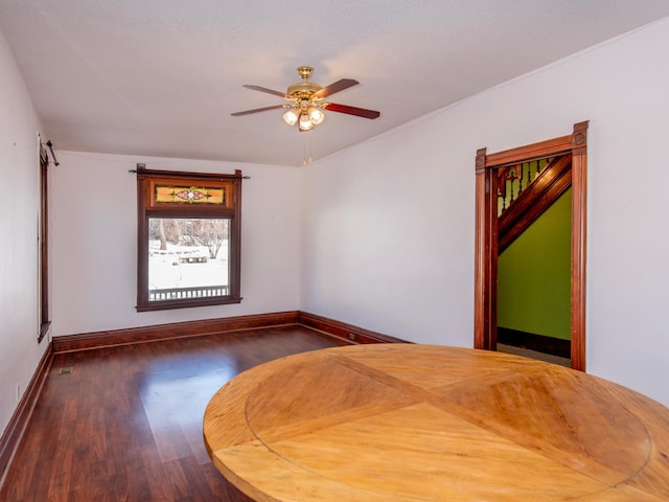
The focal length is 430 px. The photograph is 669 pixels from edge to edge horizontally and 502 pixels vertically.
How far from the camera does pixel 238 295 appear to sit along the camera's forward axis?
6.32m

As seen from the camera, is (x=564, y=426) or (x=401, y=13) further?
(x=401, y=13)

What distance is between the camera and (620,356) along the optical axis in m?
2.60

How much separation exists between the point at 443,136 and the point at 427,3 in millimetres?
1857

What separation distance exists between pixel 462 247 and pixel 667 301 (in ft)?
5.19

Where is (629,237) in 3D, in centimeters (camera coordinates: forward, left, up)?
(256, -177, 8)

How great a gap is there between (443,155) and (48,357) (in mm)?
4680

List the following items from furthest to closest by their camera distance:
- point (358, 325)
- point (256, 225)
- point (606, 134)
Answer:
point (256, 225) > point (358, 325) > point (606, 134)

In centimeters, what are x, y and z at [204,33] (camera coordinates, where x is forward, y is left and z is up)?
(248, 76, 126)

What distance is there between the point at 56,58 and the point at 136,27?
80 cm

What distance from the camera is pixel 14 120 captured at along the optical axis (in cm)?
283

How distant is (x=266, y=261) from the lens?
21.5ft

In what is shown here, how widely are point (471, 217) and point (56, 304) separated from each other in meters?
4.97

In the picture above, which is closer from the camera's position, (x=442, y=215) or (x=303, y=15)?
(x=303, y=15)

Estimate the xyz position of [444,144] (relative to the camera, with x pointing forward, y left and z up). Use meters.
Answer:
(3.95, -1.02, 0.98)

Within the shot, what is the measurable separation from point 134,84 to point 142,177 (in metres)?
2.62

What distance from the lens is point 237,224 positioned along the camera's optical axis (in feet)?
20.6

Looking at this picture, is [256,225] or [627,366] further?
[256,225]

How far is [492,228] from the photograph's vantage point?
355 cm

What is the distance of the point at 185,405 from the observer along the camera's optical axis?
136 inches

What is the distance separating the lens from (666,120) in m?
2.41

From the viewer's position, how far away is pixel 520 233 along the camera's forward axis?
514cm

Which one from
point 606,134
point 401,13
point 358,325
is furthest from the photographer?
point 358,325
